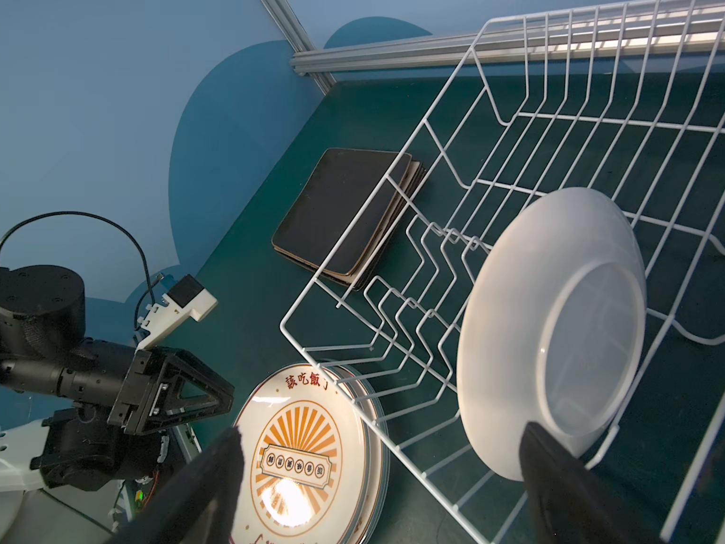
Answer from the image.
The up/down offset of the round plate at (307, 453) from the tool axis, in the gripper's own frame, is 0.269m down.
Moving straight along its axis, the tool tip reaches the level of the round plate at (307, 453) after 0.183m.
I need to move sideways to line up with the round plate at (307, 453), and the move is 0.080m left.
